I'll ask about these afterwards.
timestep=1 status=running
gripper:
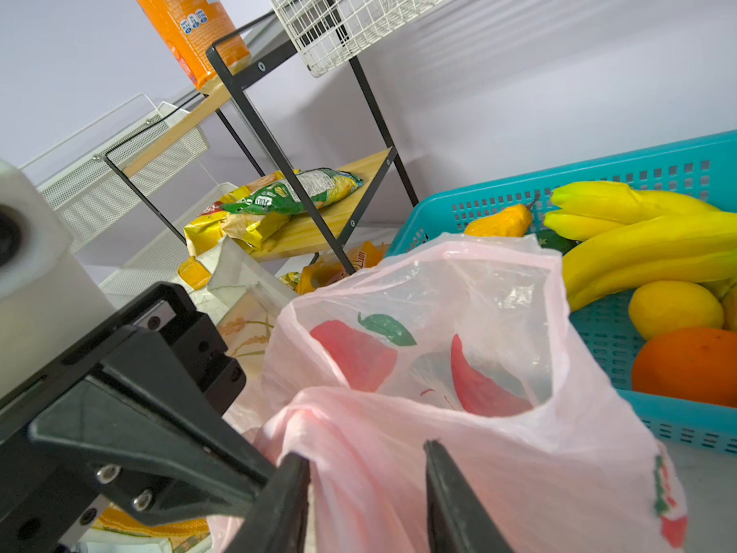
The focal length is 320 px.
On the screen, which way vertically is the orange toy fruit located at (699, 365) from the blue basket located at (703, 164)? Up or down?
down
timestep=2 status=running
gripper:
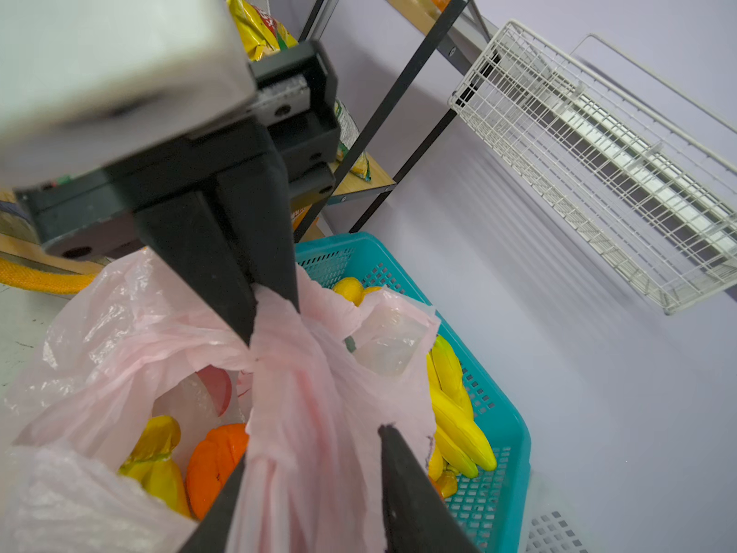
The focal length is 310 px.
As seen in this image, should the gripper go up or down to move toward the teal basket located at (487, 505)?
down
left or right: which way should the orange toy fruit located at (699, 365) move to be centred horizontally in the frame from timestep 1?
left
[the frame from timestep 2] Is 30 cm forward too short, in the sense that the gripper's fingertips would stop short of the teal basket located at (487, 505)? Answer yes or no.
no
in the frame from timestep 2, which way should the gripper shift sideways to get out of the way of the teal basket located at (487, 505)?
left
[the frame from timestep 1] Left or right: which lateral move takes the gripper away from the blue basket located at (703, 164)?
left
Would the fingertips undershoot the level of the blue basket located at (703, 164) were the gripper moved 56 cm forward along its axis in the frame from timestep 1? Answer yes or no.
no
